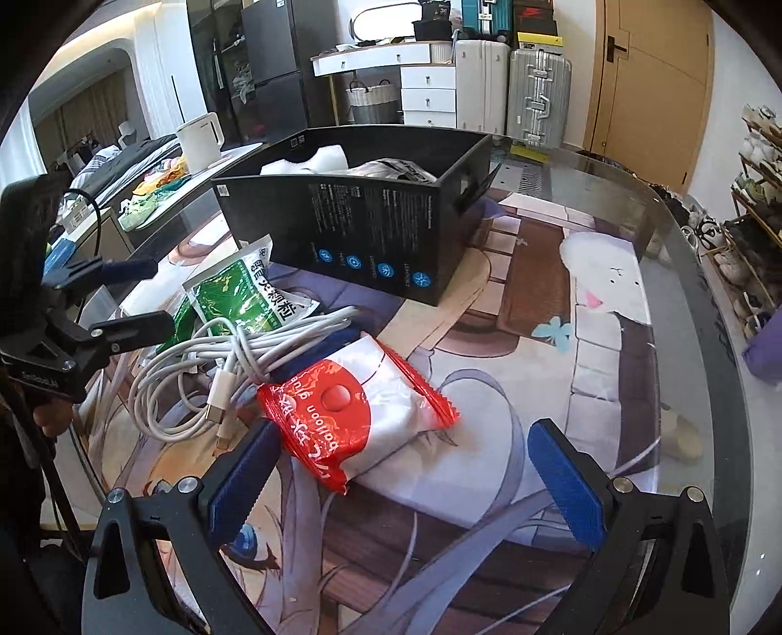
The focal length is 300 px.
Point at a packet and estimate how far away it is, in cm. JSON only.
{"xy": [348, 411], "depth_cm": 11.1}
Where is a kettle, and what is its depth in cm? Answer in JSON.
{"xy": [202, 139], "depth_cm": 72.1}
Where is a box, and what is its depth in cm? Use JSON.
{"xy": [392, 237], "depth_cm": 14.5}
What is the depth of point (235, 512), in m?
0.064
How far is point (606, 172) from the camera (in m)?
0.385
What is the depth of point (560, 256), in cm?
19.9
